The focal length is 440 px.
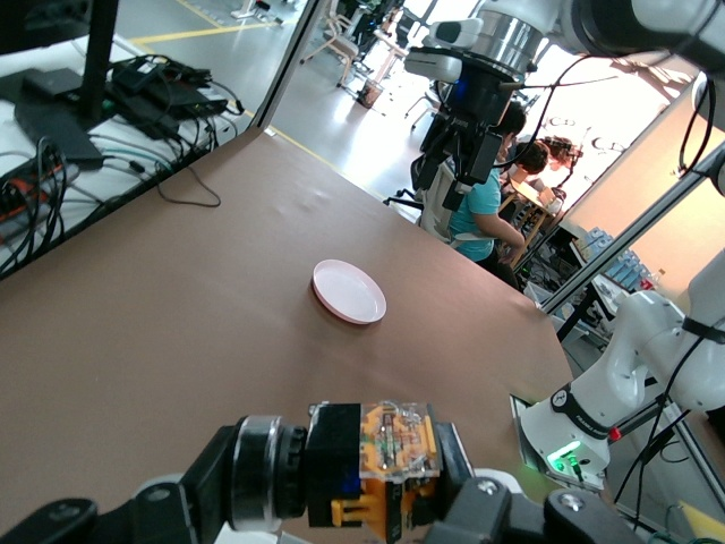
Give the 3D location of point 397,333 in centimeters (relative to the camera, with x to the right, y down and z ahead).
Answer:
(7.2, 13.3, 102.8)

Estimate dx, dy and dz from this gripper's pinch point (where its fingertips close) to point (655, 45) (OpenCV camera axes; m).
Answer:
(0.318, -0.308, 0.298)

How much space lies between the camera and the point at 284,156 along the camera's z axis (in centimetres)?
142.0

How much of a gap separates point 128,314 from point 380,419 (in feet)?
2.130

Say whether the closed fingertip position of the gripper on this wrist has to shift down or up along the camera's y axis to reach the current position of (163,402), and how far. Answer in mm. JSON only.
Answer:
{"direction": "down", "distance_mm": 112}

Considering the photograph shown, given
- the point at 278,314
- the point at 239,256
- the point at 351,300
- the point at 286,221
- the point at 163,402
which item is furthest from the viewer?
the point at 286,221

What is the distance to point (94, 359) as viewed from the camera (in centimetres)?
59.6

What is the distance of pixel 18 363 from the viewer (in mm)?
541

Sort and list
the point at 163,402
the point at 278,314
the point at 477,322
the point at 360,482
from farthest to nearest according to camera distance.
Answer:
the point at 477,322
the point at 278,314
the point at 163,402
the point at 360,482

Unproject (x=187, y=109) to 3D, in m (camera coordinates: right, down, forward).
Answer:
(-0.489, -0.458, 1.194)

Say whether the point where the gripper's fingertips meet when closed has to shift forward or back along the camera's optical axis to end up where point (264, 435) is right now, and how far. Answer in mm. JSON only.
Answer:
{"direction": "back", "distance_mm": 27}

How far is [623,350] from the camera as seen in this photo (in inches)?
34.80

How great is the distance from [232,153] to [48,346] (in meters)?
0.801

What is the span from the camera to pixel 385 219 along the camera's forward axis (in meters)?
1.482

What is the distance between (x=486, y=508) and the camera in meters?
0.102

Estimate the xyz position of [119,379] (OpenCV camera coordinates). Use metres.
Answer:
(-0.336, 0.139, 0.594)

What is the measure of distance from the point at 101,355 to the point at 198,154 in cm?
71.6

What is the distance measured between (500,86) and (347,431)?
1.665 feet

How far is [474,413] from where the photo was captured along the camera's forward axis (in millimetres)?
967

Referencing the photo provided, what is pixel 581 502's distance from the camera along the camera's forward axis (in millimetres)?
101

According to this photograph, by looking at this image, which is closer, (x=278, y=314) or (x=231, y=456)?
(x=231, y=456)

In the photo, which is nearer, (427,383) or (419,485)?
(419,485)

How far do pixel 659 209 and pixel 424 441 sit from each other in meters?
1.613

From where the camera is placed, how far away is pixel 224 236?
94.6cm

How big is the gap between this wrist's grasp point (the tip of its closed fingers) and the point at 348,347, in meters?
0.740

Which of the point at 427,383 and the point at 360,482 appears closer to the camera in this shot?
the point at 360,482

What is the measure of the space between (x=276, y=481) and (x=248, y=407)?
0.577 metres
